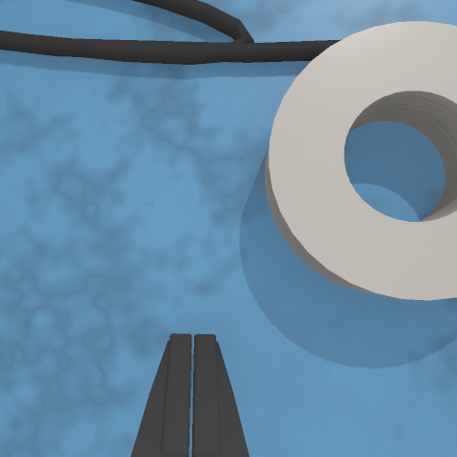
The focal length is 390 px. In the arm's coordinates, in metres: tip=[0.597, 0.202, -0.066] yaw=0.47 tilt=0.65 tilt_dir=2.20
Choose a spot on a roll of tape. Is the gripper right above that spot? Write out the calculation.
Roll of tape: pixel (422, 96)
Going straight down, the gripper lands at: (194, 344)
Gap right in the picture ≈ 0.057 m
Gap up in the picture ≈ 0.064 m
Picture right, in the arm's axes = (cos(yaw), sin(yaw)) = (cos(0.47), sin(0.47)) = (0.892, 0.453)
Picture up, in the arm's axes = (-sin(yaw), cos(yaw)) = (-0.453, 0.892)
Move = gap right · picture right + gap up · picture up = 0.057 · (0.892, 0.453) + 0.064 · (-0.453, 0.892) = (0.022, 0.083) m
Target = tip + move = (0.597, 0.202) + (0.022, 0.083) = (0.619, 0.285) m
Length of the move = √(0.022² + 0.083²) = 0.086 m
Lined up (within 0.02 m)? 0.086 ≥ 0.02, so no
